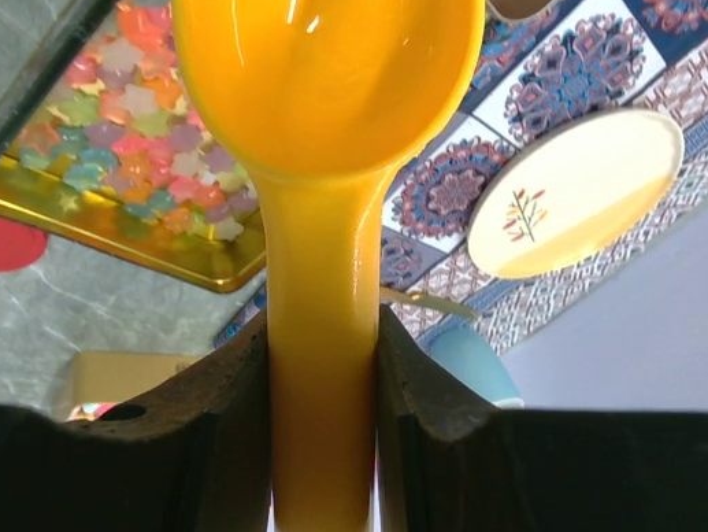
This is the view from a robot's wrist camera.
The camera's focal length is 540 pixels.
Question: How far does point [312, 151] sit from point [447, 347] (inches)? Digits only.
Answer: 21.9

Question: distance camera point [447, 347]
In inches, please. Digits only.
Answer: 24.8

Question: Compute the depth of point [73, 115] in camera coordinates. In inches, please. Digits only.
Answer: 11.2

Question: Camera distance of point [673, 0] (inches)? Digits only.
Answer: 14.0

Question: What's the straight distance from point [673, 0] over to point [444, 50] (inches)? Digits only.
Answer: 13.9

